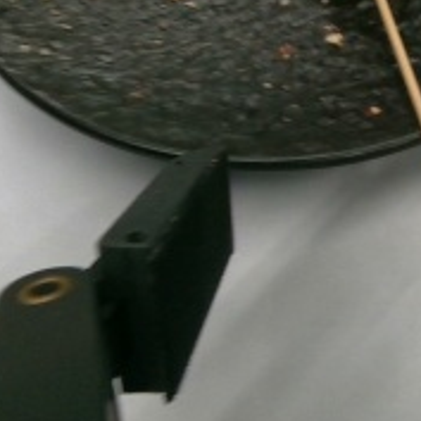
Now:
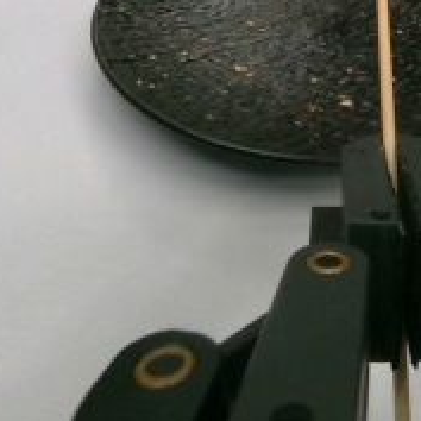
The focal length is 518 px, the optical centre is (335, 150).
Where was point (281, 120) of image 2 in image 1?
[243, 82]
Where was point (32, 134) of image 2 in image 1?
out of view
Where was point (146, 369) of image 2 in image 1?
on the gripper
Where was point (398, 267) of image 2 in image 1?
on the gripper
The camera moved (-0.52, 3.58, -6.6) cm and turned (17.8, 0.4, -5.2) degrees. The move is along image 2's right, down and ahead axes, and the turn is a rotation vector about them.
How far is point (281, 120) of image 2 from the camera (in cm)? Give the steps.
In image 1: (243, 82)
Lens distortion: small
Corrected for the turn = (243, 82) rotated by (-17.8, -0.4, 5.2) degrees = (238, 236)
Disparity in y = 236 - 120 = 116 px
Pixels from centre = 236 - 150 = 86 px
Depth = (focal length × move down - pixels from centre × move ahead) / disparity = (518 × 3.58 - 86 × (-6.6)) / 116 = (1854.44 - (-567.6)) / 116 = 2422.04 / 116 = 20.9 cm
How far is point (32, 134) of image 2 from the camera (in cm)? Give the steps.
In image 1: out of view, so can't triangulate
Estimated depth ≈ 21.3 cm
